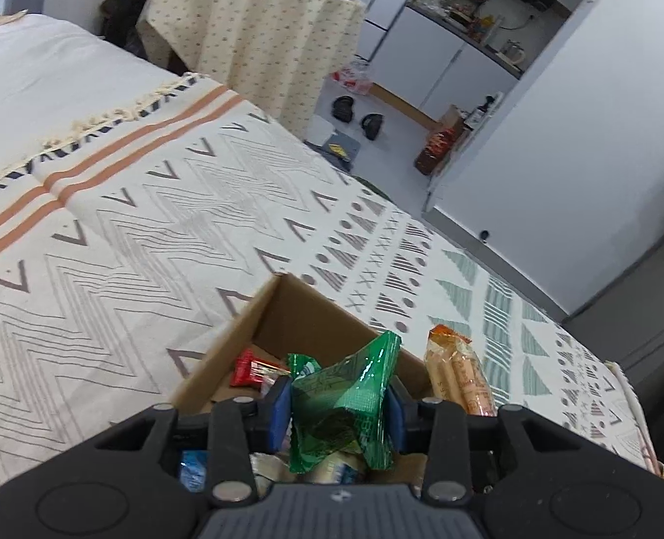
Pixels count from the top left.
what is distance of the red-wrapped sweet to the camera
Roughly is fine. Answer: 278 millimeters.
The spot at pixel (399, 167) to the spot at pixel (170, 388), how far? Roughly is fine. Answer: 1713 millimeters.
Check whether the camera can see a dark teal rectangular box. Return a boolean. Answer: False
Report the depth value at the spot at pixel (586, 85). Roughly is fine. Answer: 986 millimeters.
